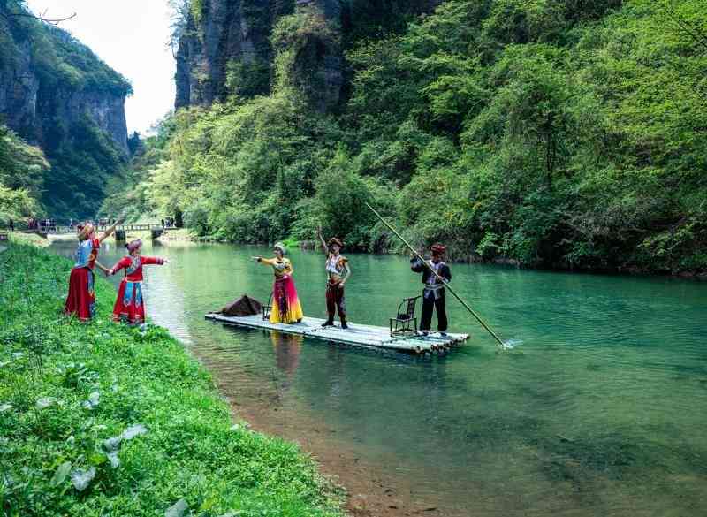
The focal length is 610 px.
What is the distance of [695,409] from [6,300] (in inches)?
494

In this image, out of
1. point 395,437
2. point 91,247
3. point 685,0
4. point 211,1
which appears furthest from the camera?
point 211,1

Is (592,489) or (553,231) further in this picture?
(553,231)

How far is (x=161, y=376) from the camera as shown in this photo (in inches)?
347

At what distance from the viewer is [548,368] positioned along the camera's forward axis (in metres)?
11.2

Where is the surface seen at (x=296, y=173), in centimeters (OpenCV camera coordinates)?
(-524, -779, 5584)

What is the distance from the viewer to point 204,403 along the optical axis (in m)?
7.90

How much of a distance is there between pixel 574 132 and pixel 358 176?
19685 mm

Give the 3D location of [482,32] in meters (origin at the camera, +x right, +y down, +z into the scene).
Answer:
(10.99, -19.21, 51.62)

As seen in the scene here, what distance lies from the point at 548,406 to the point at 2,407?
7.07 metres

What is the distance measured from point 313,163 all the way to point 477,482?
168ft

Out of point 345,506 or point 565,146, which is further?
point 565,146

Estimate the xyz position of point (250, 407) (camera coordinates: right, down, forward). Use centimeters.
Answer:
(-152, 221, 898)

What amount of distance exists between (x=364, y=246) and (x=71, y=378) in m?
36.4

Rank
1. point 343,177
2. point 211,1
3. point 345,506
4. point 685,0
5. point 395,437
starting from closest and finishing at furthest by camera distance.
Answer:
point 345,506 → point 395,437 → point 685,0 → point 343,177 → point 211,1

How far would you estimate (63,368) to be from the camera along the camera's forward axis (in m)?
7.21

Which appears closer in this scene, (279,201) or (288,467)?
(288,467)

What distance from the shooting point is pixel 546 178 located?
30562 millimetres

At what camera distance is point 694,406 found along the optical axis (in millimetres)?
8914

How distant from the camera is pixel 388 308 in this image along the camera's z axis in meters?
18.2

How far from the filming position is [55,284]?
54.1ft

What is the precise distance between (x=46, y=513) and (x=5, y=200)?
123 feet

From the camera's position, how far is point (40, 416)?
213 inches
